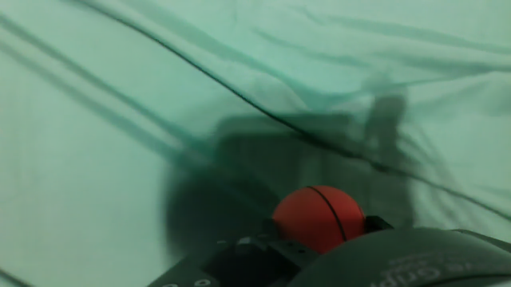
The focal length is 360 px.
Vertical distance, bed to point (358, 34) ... 0 centimetres
